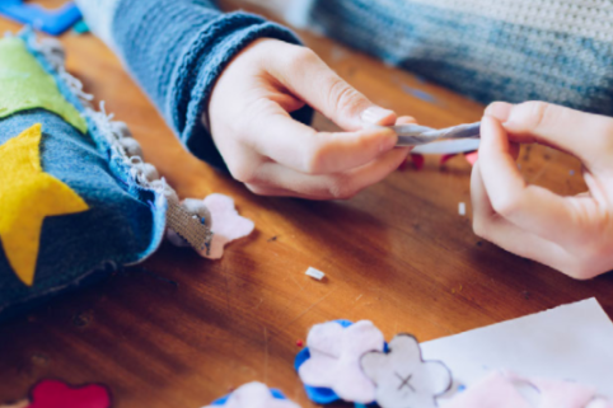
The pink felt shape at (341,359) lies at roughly 16.7 inches from the camera.
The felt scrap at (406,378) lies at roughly 16.4 inches from the camera.
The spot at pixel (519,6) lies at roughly 21.7 inches from the camera.
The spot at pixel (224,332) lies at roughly 17.2 inches from the camera.
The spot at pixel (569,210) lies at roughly 16.4 inches from the camera.
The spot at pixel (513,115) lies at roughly 17.9 inches from the camera.
